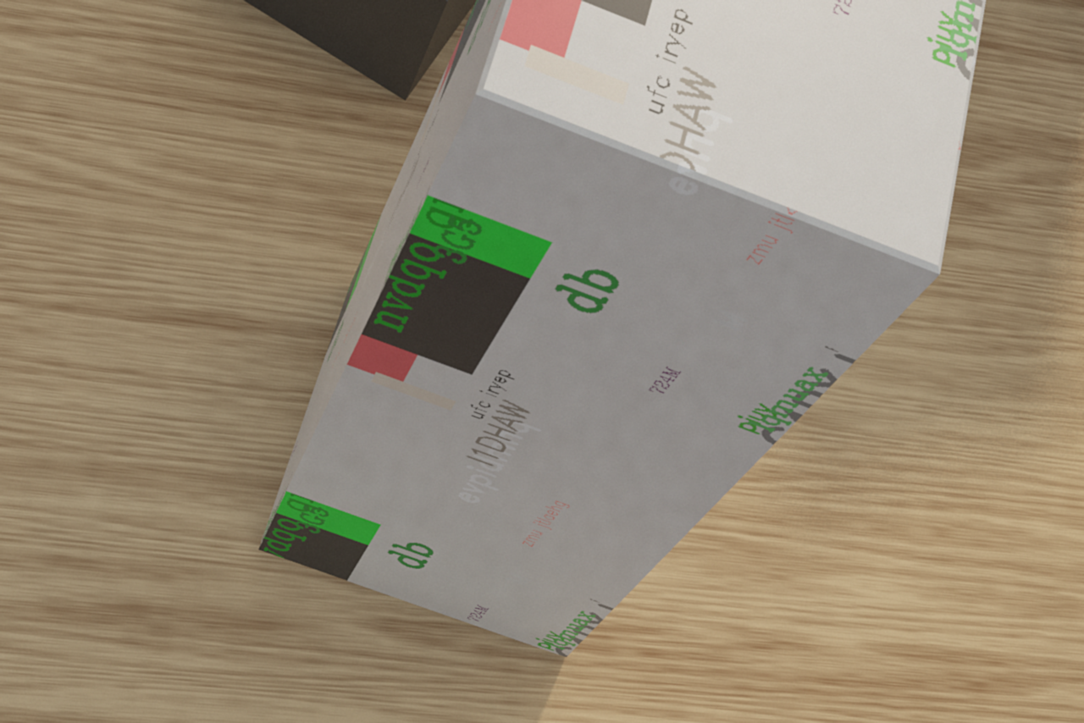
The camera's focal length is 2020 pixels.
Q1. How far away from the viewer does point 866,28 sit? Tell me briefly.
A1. Roughly 0.316 m.

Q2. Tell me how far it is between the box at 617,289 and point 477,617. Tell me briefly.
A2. Close to 0.148 m.

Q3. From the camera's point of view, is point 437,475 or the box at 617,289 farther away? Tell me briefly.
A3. I'd go with point 437,475.

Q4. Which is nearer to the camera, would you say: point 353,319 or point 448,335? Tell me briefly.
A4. I'd say point 448,335.

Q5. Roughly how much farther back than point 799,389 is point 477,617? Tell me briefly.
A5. Point 477,617 sits 0.115 m further back.

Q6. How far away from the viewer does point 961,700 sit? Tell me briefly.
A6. 0.485 m from the camera.

